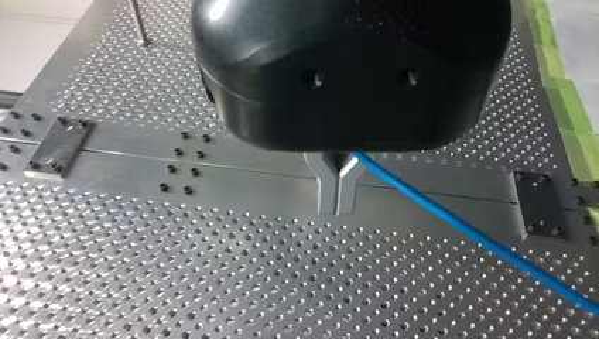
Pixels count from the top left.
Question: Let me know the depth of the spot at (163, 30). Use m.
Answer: Roughly 0.739 metres

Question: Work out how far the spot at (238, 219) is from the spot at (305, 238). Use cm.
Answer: Roughly 8.5 centimetres

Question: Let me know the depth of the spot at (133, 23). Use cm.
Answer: Roughly 74.7 centimetres

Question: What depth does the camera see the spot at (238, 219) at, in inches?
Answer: Roughly 20.4 inches

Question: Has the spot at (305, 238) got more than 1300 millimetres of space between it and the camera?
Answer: No

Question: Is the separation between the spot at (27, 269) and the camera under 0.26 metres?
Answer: No

